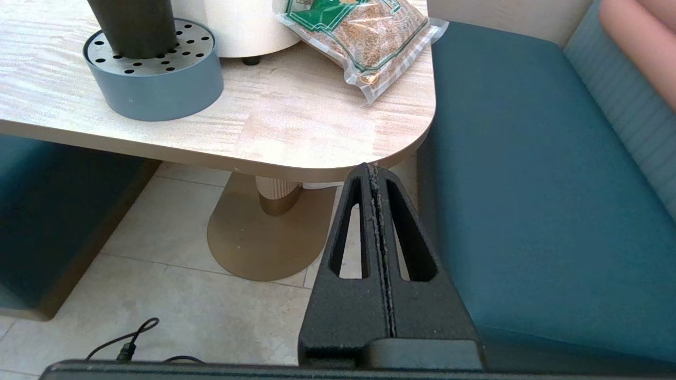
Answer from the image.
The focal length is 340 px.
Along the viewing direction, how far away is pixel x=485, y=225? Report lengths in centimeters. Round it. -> 65 centimeters
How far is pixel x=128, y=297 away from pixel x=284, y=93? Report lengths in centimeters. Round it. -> 84 centimeters
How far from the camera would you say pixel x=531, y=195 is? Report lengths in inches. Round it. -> 28 inches
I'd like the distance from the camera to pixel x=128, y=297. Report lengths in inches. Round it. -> 35 inches
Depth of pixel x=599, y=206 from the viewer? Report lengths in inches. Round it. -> 28 inches
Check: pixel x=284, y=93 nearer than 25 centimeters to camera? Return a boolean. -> false
